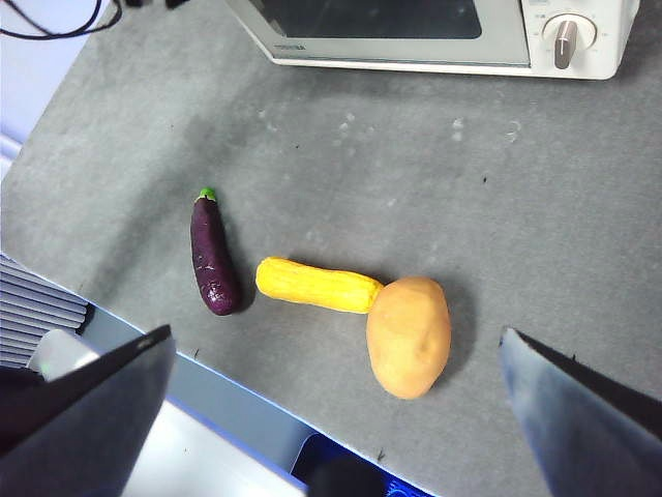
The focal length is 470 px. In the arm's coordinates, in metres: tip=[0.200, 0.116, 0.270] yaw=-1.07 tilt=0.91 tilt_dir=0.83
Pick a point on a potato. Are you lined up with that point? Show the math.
Potato: at (410, 338)
Spot straight below the gripper: (471, 430)
Error right in the image ≈ -0.027 m
Error up in the image ≈ 0.056 m
Image right, in the arm's axes = (cos(yaw), sin(yaw)) = (cos(-1.07), sin(-1.07)) = (0.480, -0.877)
Image up, in the arm's axes = (-sin(yaw), cos(yaw)) = (0.877, 0.480)
Move = error right × image right + error up × image up = -0.027 × (0.480, -0.877) + 0.056 × (0.877, 0.480) = (0.036, 0.051) m
Goal = tip + move = (0.200, 0.116) + (0.036, 0.051) = (0.236, 0.167) m
Length of the move = √(0.036² + 0.051²) = 0.062 m
Lined up (within 0.02 m)? 0.062 ≥ 0.02, so no
